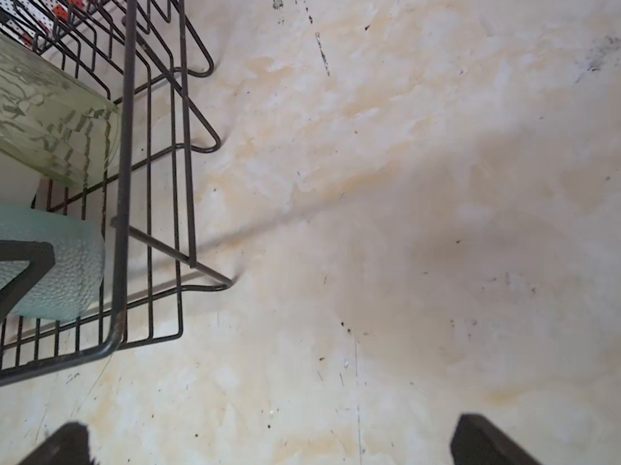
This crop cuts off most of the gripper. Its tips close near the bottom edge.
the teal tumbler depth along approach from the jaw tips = 16.2 cm.
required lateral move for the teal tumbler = Left.
